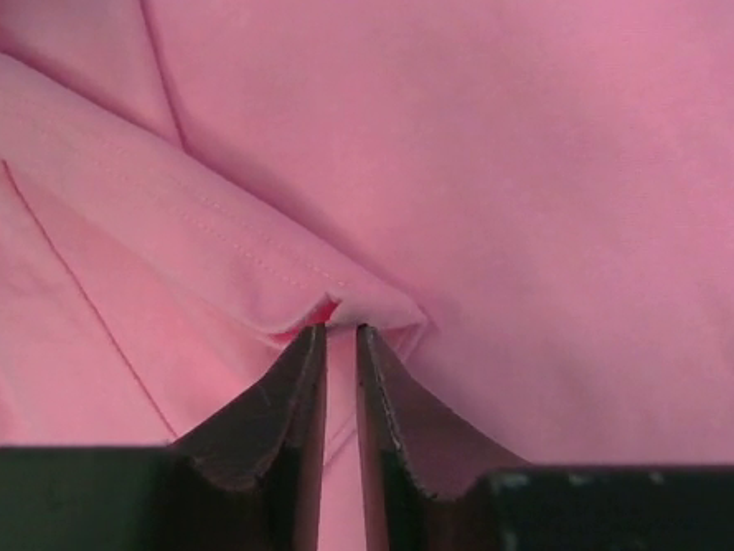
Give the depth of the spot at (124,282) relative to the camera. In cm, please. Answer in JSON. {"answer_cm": 19.7}
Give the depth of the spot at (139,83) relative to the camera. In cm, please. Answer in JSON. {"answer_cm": 19.3}
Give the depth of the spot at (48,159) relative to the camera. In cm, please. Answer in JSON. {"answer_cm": 18.6}
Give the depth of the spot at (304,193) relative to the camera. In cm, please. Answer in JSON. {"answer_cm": 18.2}
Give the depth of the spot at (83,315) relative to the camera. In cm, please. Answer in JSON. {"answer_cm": 20.2}
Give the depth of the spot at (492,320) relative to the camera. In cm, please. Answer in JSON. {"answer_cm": 17.0}
